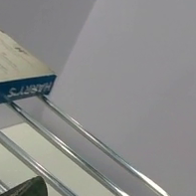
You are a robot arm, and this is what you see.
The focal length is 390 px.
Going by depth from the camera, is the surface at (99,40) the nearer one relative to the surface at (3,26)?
no
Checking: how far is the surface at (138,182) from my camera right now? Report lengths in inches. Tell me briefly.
Close to 42in.
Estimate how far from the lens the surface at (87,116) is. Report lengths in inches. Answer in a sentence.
The depth is 44in.
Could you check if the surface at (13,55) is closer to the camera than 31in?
yes
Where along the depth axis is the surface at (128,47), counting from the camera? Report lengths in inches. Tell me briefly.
Somewhere near 40in.
